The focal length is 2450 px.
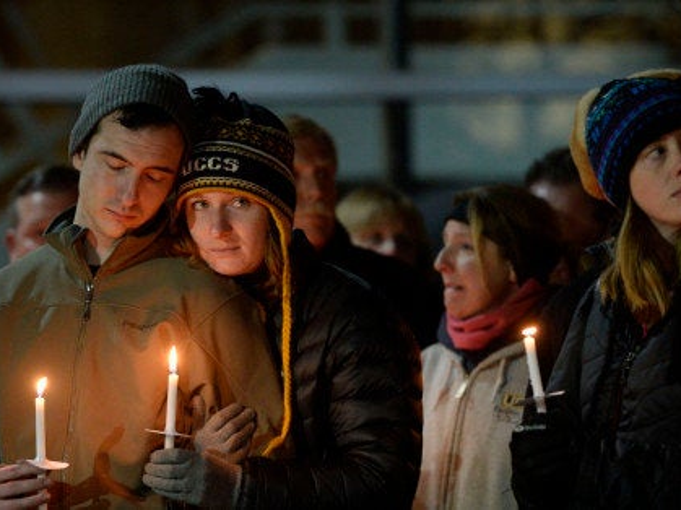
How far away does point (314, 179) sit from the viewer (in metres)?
8.64

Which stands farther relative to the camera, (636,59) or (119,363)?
(636,59)

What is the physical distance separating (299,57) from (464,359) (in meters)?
9.06

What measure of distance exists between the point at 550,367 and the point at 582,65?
997 cm

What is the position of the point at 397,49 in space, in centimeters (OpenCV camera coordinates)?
(38, -136, 1615)

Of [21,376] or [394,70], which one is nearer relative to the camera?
[21,376]

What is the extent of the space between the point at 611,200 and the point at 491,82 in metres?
10.3

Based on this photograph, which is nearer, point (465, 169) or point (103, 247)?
point (103, 247)

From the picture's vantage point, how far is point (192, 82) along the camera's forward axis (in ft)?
52.7

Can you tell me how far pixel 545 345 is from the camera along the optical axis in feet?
20.4

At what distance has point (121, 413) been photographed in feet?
18.4

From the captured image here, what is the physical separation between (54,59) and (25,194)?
8185mm

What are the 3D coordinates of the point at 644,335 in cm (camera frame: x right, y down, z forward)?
(70, 19, 564)

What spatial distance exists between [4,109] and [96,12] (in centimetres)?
111

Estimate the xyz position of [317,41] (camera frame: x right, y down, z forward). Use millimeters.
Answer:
(-153, -1436, 16427)

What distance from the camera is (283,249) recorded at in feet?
19.3

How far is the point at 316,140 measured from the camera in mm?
8715

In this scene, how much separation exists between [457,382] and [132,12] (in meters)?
9.43

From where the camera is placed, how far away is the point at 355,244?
31.2ft

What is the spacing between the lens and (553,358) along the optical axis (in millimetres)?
6164

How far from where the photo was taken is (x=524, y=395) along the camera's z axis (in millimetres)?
7030
